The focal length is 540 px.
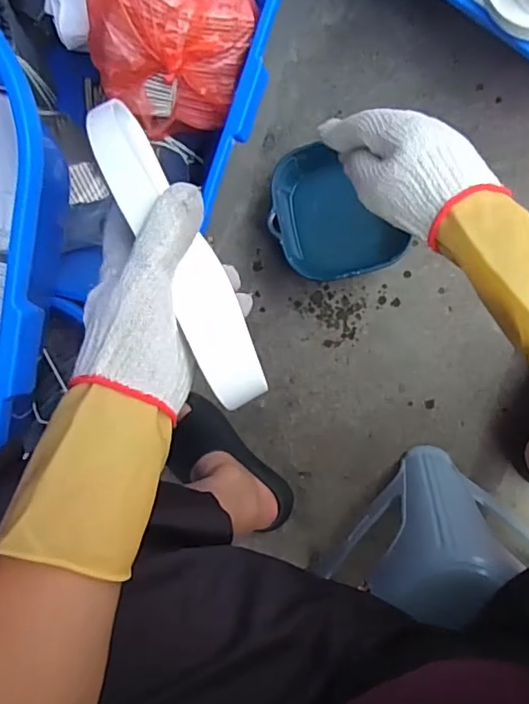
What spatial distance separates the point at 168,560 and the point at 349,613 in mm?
166

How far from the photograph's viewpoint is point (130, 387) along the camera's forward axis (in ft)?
1.085

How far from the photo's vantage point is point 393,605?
504mm

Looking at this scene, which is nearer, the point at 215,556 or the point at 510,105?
the point at 215,556

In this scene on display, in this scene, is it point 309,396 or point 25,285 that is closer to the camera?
point 25,285

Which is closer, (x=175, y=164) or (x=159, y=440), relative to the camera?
(x=159, y=440)

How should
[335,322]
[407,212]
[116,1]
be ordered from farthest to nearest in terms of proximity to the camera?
1. [335,322]
2. [116,1]
3. [407,212]

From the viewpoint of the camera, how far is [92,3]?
23.58 inches

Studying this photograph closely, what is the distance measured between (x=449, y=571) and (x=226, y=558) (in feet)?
0.712

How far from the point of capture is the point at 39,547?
0.289 meters

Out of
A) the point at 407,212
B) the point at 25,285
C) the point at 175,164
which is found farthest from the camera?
the point at 175,164

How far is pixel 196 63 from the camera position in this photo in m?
0.620

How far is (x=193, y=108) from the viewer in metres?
0.647

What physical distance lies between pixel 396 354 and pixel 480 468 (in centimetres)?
21.0

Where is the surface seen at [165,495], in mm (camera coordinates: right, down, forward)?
(-94, 139, 522)

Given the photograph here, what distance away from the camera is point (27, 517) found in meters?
0.290

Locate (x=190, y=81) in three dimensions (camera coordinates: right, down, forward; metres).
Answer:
(-0.080, -0.301, 0.628)

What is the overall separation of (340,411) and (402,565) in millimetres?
313

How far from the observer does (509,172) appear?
75.9 cm

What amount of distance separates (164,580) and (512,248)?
0.331 metres

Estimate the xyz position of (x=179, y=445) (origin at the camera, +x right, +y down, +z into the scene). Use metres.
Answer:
(-0.118, 0.135, 0.776)

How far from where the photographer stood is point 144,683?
1.214 feet

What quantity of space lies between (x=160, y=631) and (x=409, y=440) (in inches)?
20.23
